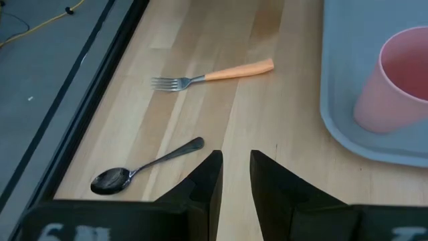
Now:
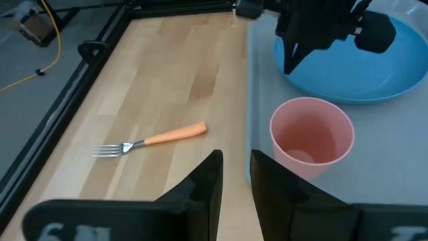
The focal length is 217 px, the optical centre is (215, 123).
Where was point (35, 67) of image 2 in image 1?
[65, 5]
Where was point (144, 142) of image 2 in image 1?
[204, 77]
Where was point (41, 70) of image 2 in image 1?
[70, 8]
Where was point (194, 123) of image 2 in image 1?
[260, 60]
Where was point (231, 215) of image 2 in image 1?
[301, 158]
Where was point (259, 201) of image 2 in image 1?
on the gripper
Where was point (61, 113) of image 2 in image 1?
[114, 44]
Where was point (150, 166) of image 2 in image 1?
[211, 103]
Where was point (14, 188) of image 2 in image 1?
[79, 114]
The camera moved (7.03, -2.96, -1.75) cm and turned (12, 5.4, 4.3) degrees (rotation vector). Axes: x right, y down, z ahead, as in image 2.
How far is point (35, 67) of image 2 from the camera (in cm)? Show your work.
In image 1: (65, 5)
Lens distortion: small
Without the rotation = (65, 5) rotated by (-12, -5.4, -4.3) degrees = (40, 64)
Parallax in x = 40 - 35 = 5 px, too small to triangulate
Depth by eye: about 265.1 cm
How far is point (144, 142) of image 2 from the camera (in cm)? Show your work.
In image 1: (204, 77)
Lens distortion: small
Without the rotation = (204, 77) rotated by (-12, -5.4, -4.3) degrees = (182, 125)
Parallax in x = 182 - 144 = 38 px
Pixels from centre = 182 - 215 = -33 px
Depth = (focal length * move right - pixels from centre * move ahead) / parallax = (217 * 7.03 - (-33) * (-1.75)) / 38 = (1525.51 - 57.75) / 38 = 1467.76 / 38 = 38.6 cm
